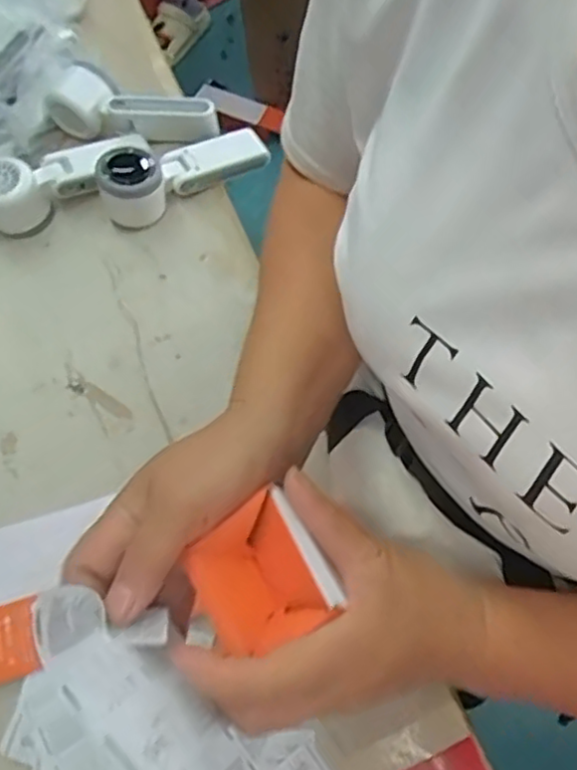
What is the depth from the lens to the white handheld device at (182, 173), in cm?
64.2
